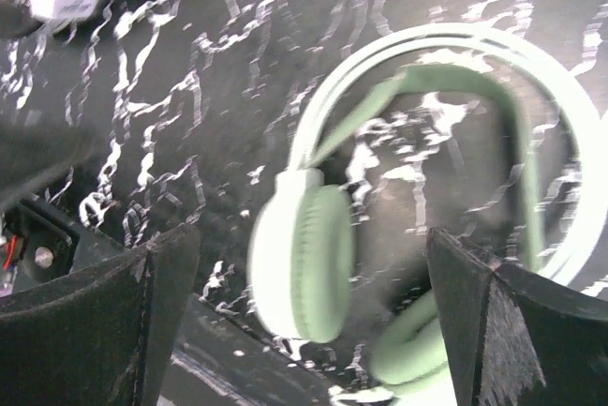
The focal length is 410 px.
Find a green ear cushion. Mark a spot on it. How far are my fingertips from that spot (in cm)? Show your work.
Where the fingertips would meet: at (310, 233), depth ≈ 14.9 cm
Green ear cushion: at (324, 251), depth ≈ 22.9 cm
Ahead = object depth - fingertip depth = 22.9 - 14.9 = 8.0 cm
Right of the fingertips ≈ 0.4 cm
Down from the fingertips ≈ 2.0 cm
Distance = √(ahead² + right² + down²) = √(8.0² + 0.4² + 2.0²) = 8.3 cm
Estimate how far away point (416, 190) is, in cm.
29.3
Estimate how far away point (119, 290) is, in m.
0.092
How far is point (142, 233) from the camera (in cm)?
36.4
